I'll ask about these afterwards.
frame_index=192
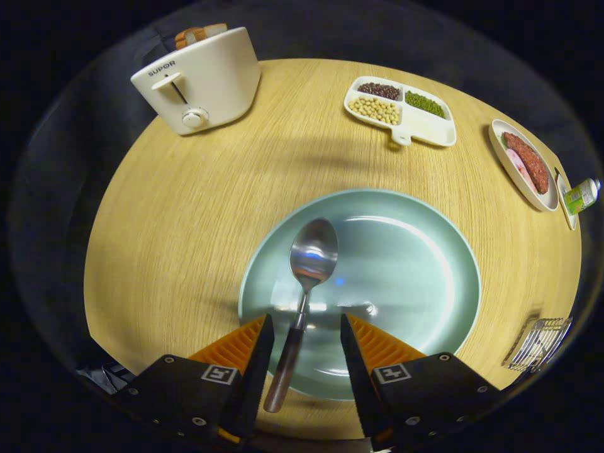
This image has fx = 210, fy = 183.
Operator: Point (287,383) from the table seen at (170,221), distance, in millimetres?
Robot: around 230mm
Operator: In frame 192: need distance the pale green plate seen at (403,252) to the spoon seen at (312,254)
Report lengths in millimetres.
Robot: around 84mm
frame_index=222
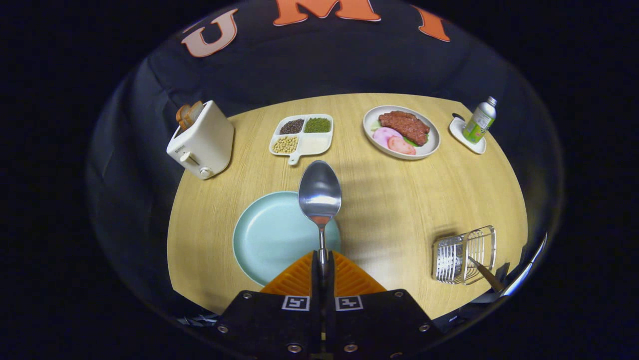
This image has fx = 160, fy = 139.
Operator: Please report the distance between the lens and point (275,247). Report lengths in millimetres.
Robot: around 285mm
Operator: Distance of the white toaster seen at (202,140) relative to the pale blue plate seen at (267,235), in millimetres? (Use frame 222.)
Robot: around 287mm
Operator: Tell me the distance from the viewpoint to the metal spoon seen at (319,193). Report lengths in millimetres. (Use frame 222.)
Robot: around 152mm
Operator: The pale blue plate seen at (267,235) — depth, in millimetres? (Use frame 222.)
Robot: around 297mm
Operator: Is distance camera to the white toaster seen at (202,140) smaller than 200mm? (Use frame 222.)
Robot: no
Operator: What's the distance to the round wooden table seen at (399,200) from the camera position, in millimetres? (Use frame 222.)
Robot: around 303mm
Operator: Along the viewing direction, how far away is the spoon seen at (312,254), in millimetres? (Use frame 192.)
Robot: around 166mm
